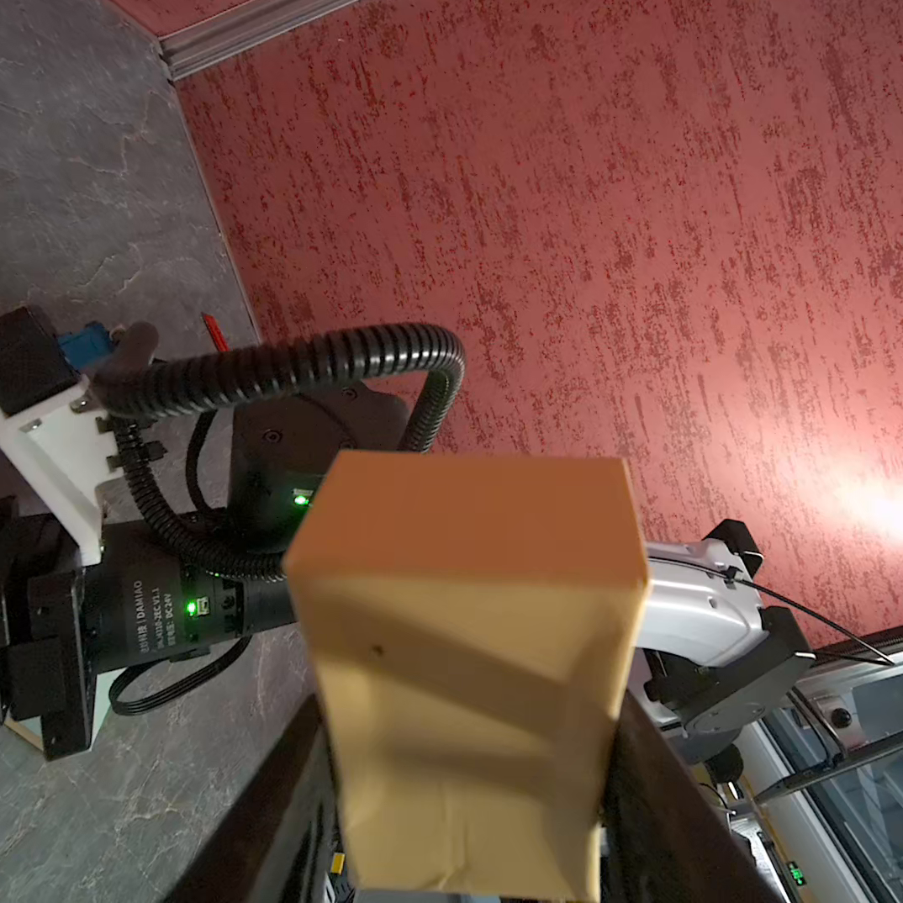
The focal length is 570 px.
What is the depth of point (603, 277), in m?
0.76
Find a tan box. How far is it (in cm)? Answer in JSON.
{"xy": [467, 572], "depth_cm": 7.2}
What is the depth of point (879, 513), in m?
0.78
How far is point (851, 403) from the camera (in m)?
0.76
